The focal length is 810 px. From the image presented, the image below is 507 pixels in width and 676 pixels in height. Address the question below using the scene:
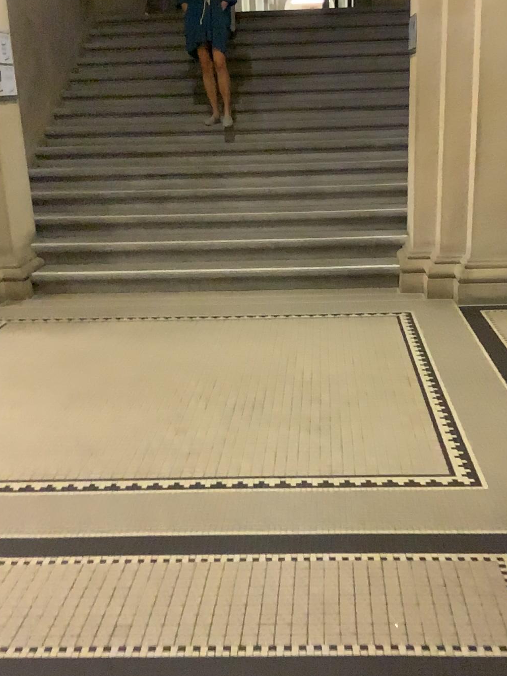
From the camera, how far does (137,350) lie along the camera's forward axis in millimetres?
4641

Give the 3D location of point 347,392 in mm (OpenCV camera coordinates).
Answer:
(448, 260, 3849)

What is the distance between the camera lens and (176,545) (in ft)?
8.61

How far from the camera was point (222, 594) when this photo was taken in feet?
7.67

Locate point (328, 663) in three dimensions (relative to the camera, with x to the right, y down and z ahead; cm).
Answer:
(19, 82, 203)

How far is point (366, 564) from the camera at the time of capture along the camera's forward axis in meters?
2.45

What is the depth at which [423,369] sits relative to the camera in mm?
4098

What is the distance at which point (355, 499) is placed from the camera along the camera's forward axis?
2840 millimetres

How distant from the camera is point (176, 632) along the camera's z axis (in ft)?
7.18

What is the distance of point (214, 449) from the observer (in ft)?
10.9

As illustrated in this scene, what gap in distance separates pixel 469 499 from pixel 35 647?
4.88 ft

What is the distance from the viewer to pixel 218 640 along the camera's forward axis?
214cm

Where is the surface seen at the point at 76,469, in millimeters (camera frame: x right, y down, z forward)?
(-689, 513, 3219)
